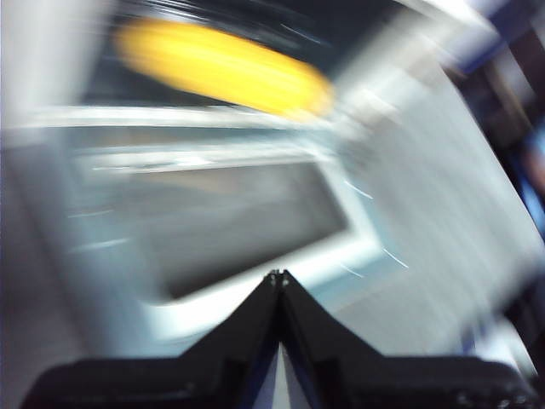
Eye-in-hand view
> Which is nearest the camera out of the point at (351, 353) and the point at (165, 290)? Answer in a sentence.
I'd say the point at (351, 353).
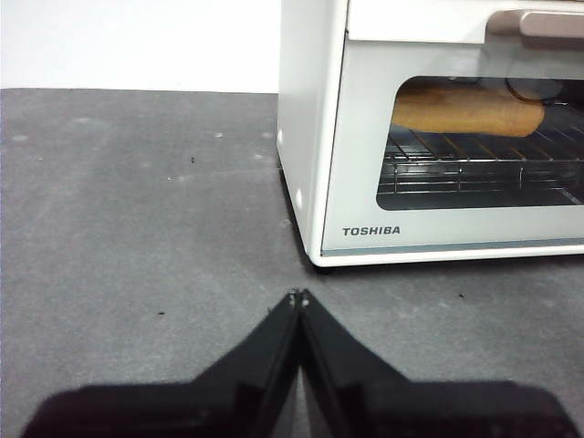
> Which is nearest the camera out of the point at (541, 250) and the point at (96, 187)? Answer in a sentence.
I'd say the point at (541, 250).
